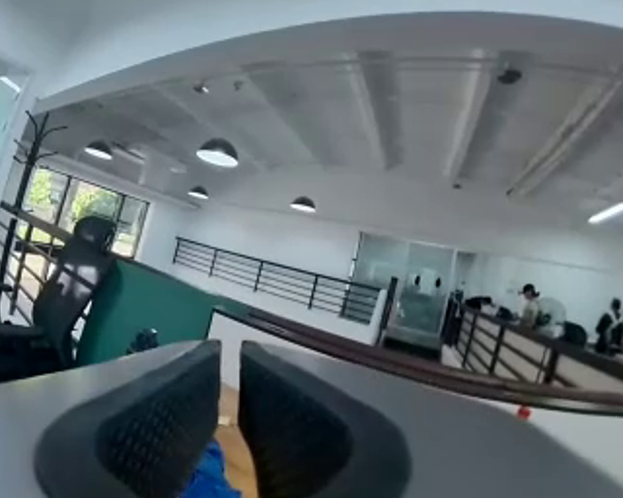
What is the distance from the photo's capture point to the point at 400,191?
6082mm

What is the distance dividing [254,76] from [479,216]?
4914mm

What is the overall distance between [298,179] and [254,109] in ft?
7.26

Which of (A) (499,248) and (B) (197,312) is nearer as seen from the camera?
(B) (197,312)

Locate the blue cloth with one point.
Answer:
(211, 489)

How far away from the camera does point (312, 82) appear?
3.69m

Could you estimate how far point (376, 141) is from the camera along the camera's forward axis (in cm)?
498.1

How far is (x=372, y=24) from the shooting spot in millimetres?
961

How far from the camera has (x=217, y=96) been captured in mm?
4188

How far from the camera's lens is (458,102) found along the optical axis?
359.1 cm

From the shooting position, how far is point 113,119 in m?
4.86

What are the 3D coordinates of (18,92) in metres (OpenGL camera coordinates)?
(-2.786, 1.487, -1.681)

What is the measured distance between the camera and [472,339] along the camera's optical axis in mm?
4267

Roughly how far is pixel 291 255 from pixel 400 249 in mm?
2313

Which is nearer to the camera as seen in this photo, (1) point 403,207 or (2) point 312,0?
(2) point 312,0

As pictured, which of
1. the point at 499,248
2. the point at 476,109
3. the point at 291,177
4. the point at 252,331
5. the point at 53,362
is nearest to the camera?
the point at 252,331

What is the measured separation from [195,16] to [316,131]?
3.99 meters

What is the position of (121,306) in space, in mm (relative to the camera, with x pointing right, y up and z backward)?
(-799, -276, -1101)
